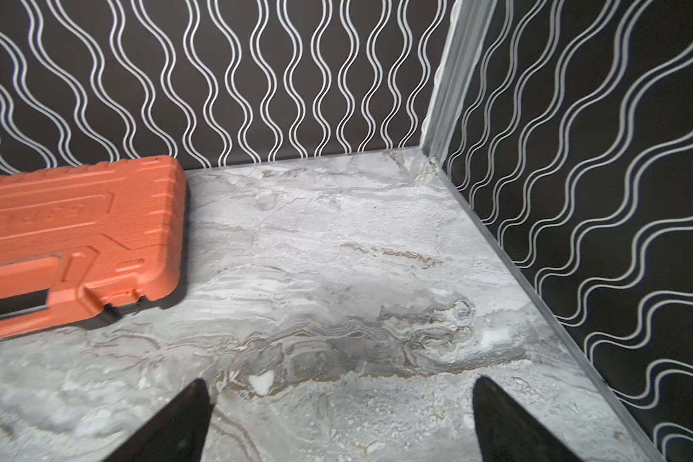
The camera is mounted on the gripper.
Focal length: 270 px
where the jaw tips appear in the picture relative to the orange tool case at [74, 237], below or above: below
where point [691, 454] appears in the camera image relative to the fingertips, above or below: below
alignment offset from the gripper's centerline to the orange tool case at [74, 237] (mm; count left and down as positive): [257, 26]
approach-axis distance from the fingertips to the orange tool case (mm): 168
